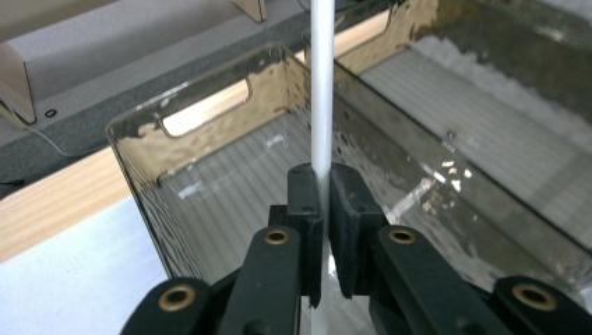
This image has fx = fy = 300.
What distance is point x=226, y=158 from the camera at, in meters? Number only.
0.29
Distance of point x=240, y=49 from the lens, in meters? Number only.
1.53
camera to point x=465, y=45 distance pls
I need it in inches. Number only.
12
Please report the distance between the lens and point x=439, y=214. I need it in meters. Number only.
0.19
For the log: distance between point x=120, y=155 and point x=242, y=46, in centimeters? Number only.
148
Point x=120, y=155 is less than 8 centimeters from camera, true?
No.
